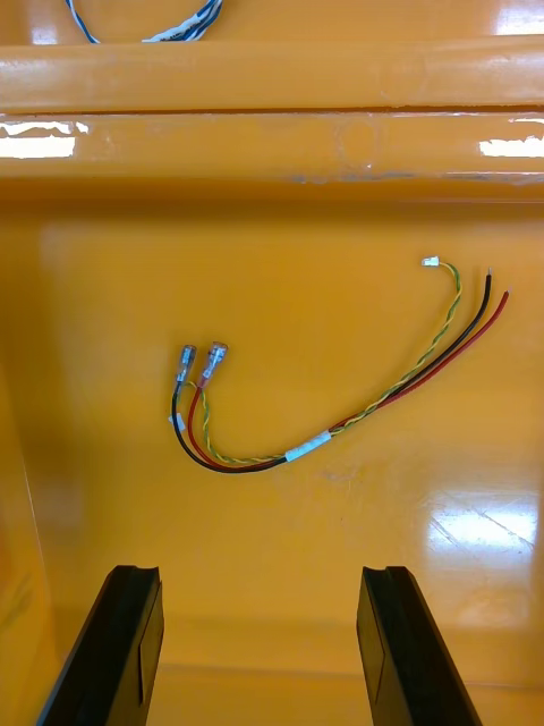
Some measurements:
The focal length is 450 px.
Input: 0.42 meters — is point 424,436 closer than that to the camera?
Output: Yep.
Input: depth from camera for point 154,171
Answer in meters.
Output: Somewhere near 0.121 meters.
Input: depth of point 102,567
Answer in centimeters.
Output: Its depth is about 24.8 centimeters.
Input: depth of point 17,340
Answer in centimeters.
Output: About 20.7 centimeters.
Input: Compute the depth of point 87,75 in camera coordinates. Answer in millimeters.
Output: It's 112 millimeters away.
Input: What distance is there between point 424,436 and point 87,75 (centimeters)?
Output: Just about 19.0 centimeters.
